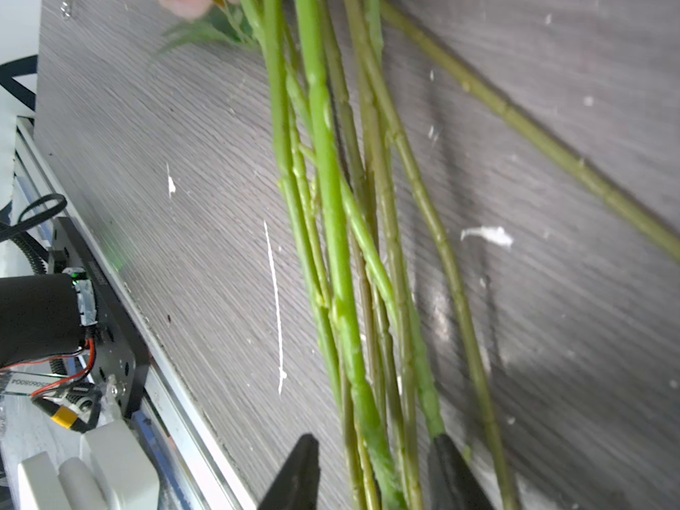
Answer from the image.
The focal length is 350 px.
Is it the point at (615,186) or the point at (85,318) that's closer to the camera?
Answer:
Weighing the point at (615,186) against the point at (85,318) for camera distance, the nearer is the point at (615,186).
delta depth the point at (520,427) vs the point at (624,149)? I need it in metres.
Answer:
Along the optical axis, the point at (520,427) is offset behind the point at (624,149) by 0.021 meters.
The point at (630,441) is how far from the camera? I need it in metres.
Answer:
The distance from the camera to the point at (630,441) comes out to 0.082 meters.
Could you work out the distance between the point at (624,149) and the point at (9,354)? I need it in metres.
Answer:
The distance of the point at (624,149) from the point at (9,354) is about 0.363 meters.
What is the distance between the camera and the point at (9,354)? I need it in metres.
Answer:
From the lens, the point at (9,354) is about 0.267 meters away.
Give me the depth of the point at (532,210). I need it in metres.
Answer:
In this image, the depth of the point at (532,210) is roughly 0.095 meters.
